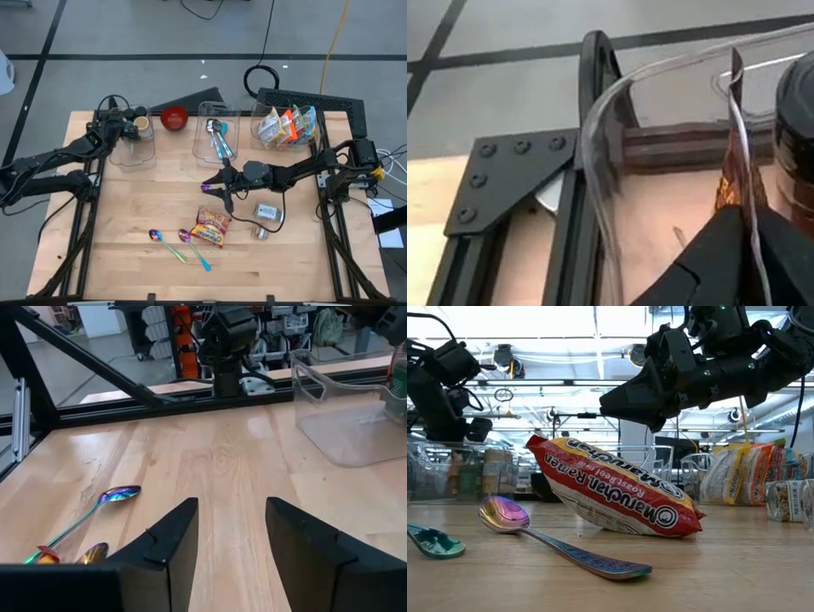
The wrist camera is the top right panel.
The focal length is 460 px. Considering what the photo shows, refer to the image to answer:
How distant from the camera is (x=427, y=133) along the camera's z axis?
162.2cm

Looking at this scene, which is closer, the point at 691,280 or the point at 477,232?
the point at 691,280

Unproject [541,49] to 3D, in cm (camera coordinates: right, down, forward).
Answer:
(-24.1, -37.8, 174.8)

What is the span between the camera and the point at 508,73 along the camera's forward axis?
170.6 cm

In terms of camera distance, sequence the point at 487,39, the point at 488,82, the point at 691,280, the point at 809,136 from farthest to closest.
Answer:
the point at 487,39, the point at 488,82, the point at 809,136, the point at 691,280

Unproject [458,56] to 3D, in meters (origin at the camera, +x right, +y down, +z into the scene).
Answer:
(-0.560, -0.363, 1.852)

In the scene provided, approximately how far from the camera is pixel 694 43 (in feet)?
5.11

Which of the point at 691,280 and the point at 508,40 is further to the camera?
the point at 508,40

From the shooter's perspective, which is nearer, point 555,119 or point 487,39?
point 555,119

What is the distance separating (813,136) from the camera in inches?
4.47

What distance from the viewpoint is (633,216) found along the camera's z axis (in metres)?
0.24

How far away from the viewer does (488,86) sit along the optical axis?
1689 mm

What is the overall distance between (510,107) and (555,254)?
4.635ft

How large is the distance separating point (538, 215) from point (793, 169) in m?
0.16

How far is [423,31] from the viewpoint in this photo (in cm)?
201.9

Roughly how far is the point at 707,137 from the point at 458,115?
1.50 m

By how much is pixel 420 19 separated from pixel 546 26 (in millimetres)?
597

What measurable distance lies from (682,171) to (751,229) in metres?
0.16

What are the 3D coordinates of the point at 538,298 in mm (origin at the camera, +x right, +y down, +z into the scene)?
(-32, 67, 225)

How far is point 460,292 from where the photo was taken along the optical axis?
222mm

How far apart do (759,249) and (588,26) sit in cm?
174.9

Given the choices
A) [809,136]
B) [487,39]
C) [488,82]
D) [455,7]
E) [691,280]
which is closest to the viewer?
[691,280]

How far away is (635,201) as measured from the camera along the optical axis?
9.66 inches
